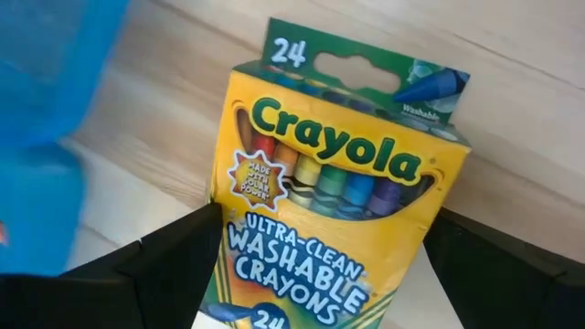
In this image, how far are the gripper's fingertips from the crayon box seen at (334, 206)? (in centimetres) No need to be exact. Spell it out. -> two centimetres
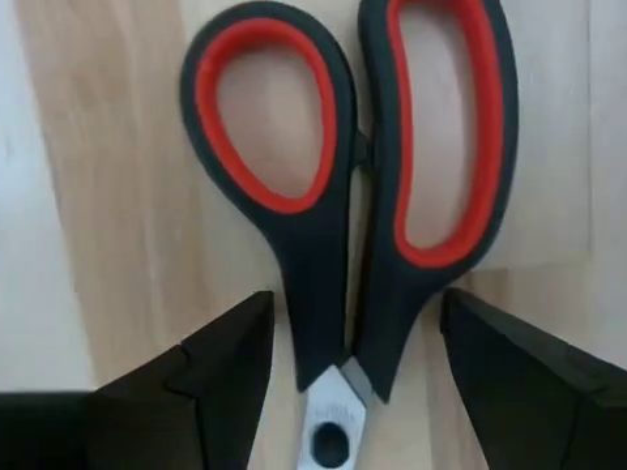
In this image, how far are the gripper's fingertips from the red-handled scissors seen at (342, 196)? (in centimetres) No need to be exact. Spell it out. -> three centimetres
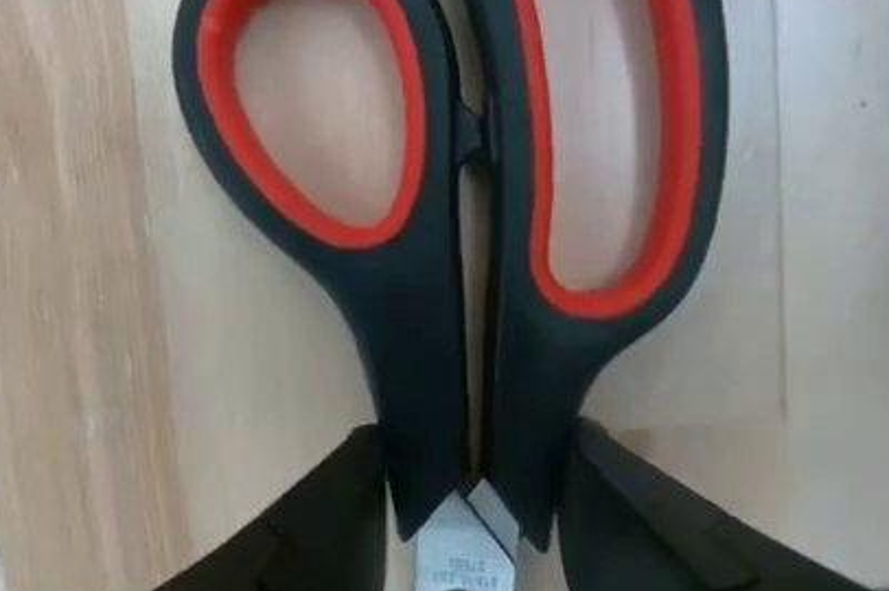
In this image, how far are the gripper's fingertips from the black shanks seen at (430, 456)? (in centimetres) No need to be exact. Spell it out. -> one centimetre
